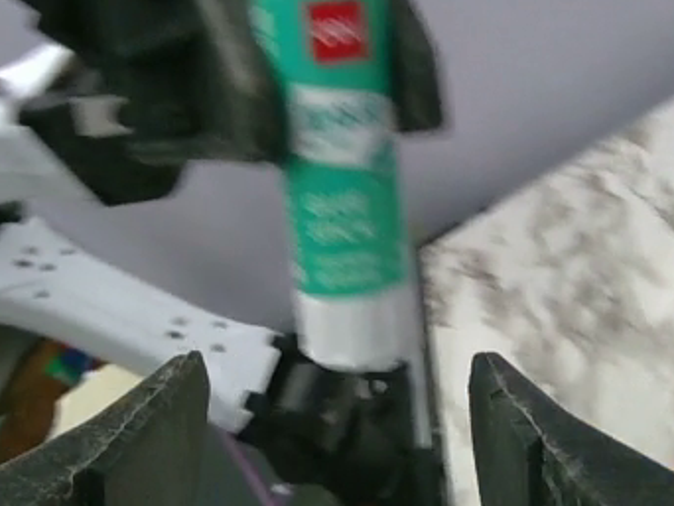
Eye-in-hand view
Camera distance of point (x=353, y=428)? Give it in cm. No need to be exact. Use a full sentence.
From the look of it, point (x=353, y=428) is 55 cm from the camera.

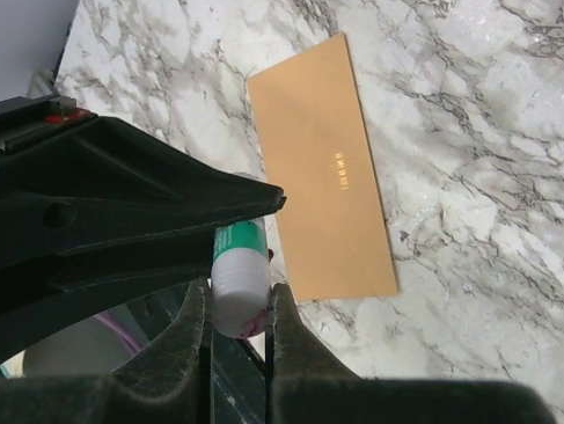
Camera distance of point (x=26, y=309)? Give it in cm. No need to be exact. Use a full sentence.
From the look of it, point (x=26, y=309) is 13 cm from the camera.

